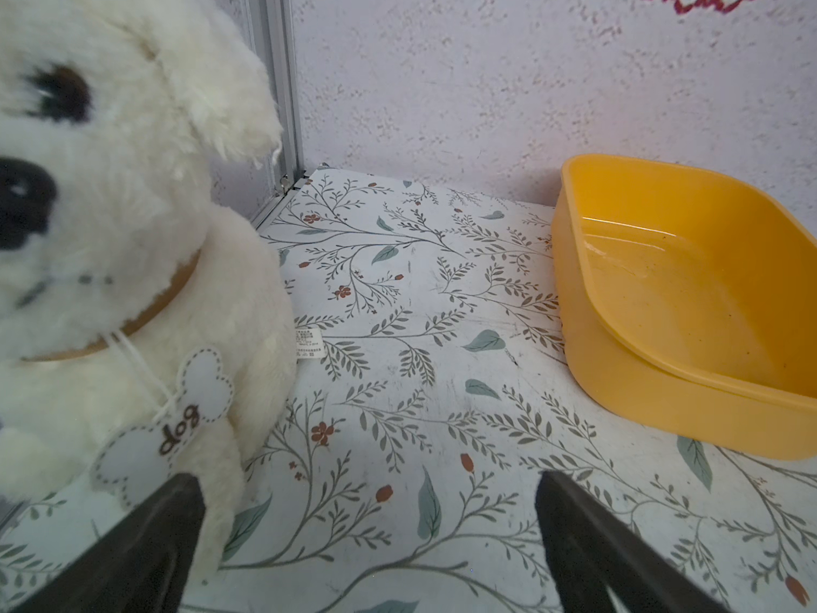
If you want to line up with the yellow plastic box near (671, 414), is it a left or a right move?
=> Right
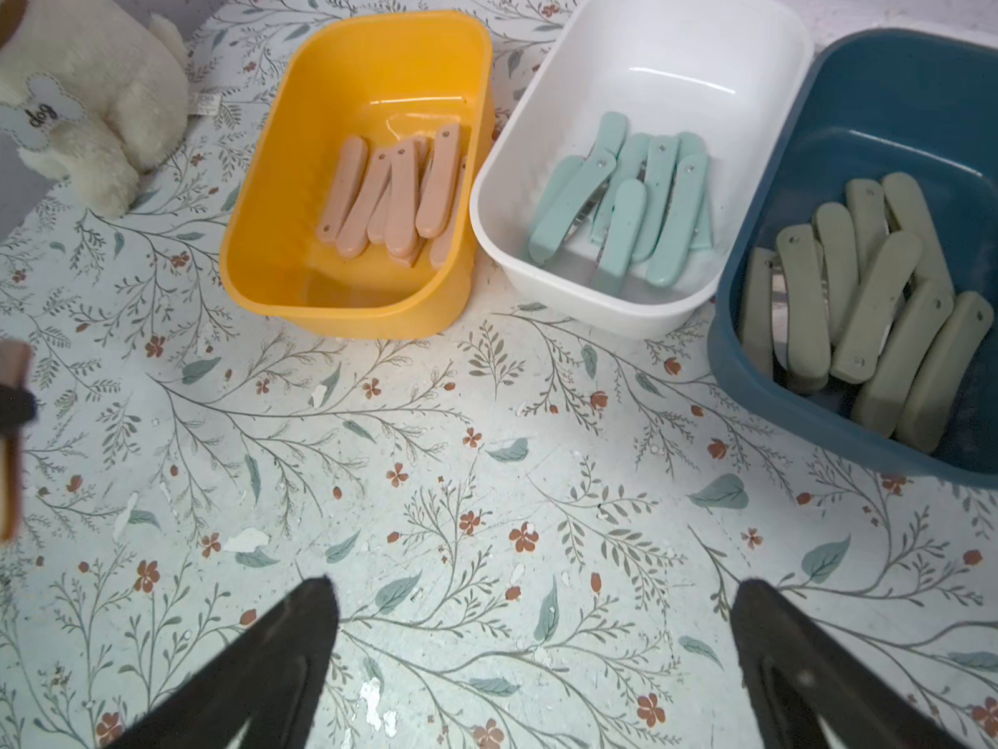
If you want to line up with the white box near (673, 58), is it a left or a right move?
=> Right
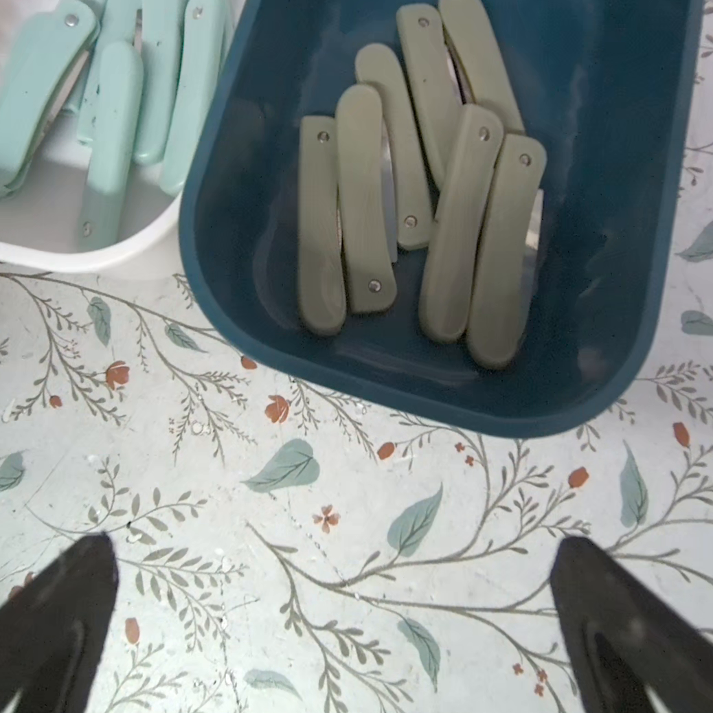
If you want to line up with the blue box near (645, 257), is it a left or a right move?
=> Right
